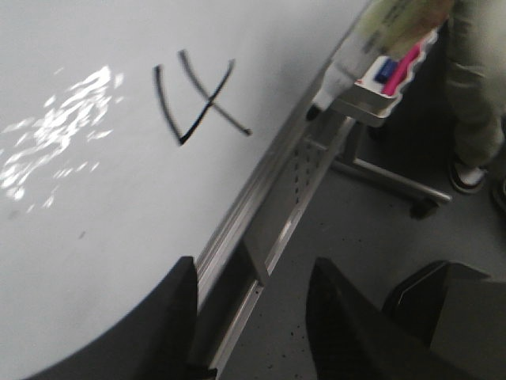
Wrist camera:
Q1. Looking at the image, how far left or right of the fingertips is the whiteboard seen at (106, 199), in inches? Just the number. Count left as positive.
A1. 3.1

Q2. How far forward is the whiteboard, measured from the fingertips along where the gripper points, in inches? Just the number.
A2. 3.9

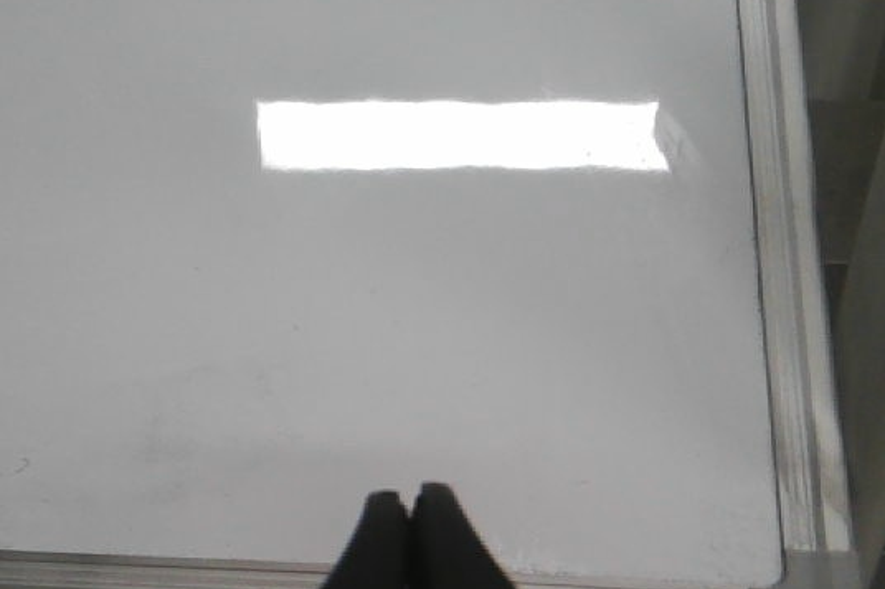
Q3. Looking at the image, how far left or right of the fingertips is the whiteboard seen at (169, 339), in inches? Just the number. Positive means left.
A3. 3.0

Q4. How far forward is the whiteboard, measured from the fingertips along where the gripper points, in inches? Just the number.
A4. 5.6

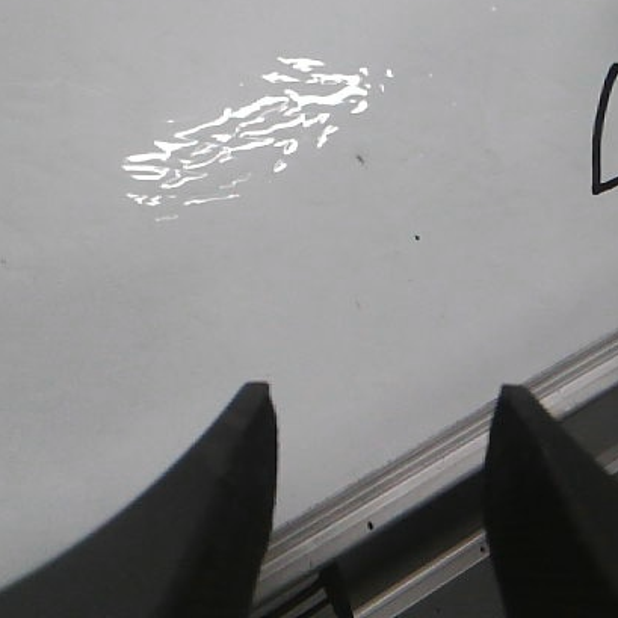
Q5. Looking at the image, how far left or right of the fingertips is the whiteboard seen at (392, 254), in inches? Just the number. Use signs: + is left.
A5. -0.2

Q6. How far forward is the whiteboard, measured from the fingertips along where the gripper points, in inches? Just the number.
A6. 5.3

